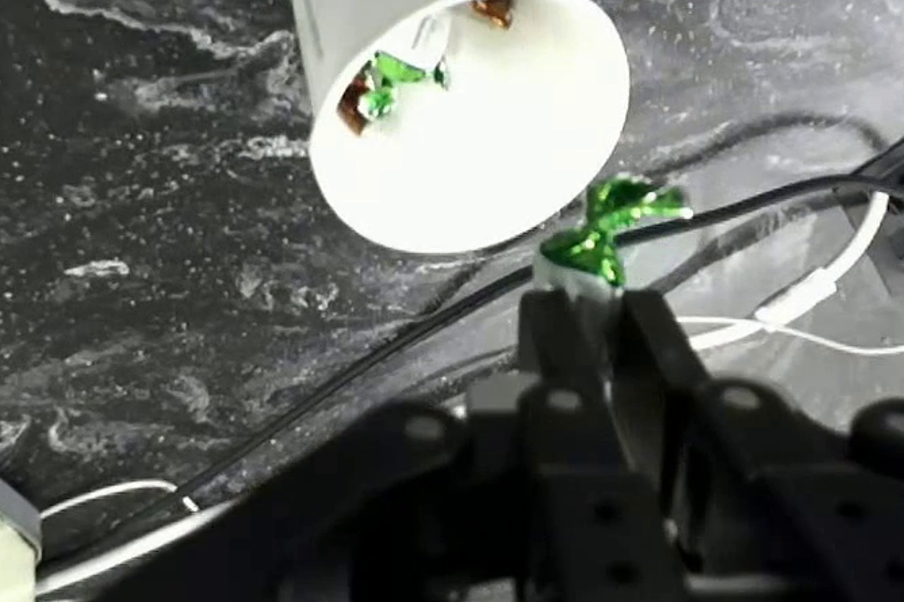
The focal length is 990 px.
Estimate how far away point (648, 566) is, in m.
0.089
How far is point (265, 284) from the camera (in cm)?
43.8
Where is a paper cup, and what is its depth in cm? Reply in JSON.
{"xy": [459, 169], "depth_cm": 29.5}
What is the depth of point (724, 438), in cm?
11.8
